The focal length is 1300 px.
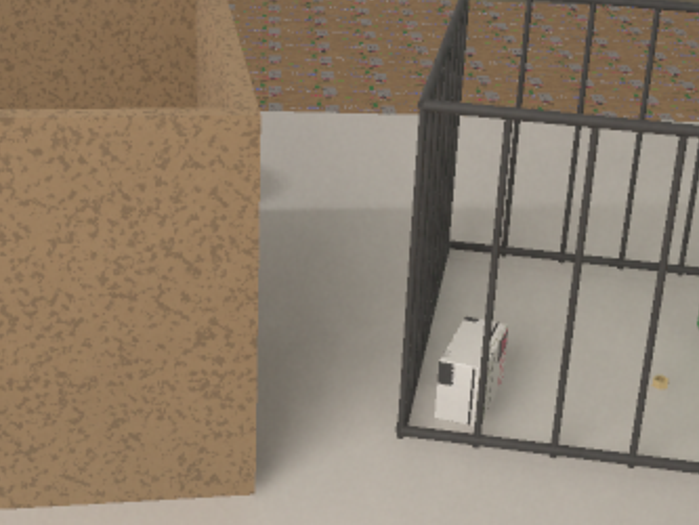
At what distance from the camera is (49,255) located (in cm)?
63.7

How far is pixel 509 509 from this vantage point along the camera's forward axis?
0.71 meters

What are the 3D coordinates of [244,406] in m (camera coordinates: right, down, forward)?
(-0.056, 0.077, 0.692)

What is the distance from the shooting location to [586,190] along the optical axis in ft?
2.26

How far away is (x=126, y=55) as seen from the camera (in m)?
0.99

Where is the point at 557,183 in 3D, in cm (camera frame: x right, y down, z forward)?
(18.7, -7.1, 116.4)

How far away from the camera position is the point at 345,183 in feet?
3.75

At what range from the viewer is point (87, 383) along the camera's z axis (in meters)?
0.67

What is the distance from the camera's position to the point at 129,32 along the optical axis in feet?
3.24

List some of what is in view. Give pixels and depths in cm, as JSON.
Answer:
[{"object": "box", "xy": [467, 370], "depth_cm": 77.5}]

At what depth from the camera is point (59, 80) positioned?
3.265 ft
